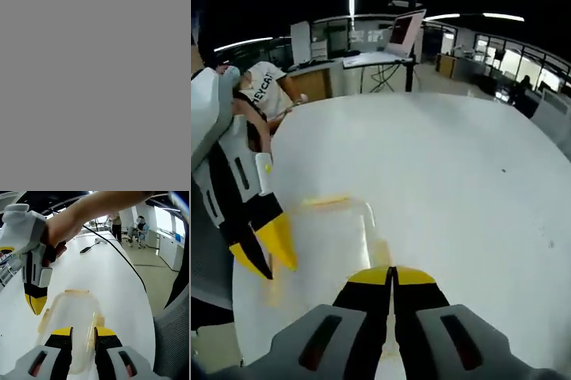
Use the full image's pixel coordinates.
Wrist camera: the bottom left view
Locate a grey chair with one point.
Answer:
[180,321]

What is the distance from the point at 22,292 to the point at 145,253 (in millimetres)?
3032

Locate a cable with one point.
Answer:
(119,251)

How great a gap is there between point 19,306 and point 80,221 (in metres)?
0.444

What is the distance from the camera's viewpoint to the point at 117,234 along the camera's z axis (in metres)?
2.630

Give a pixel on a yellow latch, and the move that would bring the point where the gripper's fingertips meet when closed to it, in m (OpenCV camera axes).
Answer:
(98, 321), offset (0.030, 0.039, 0.086)

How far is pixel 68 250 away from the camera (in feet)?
2.263

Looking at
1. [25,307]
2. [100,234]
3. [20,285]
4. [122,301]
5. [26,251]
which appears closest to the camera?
[26,251]

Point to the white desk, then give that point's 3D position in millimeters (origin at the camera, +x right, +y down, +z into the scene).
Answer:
(117, 277), at (92, -31, 323)

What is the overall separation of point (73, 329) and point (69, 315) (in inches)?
1.93

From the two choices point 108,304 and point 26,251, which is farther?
point 108,304

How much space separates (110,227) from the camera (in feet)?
8.696

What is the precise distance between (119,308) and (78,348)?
0.502 feet

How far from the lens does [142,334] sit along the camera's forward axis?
15.9 centimetres

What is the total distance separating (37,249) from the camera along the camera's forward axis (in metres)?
0.090

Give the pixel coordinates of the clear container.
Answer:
(72,321)

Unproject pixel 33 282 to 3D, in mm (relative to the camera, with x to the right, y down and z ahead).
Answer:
(-96, -6, 106)

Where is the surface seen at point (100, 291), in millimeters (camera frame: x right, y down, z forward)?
(19, 21, 283)

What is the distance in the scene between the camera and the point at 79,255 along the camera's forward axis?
21.51 inches

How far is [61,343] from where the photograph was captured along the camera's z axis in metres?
0.059

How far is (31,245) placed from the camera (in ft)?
0.253

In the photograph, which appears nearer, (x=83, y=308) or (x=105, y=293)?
(x=83, y=308)
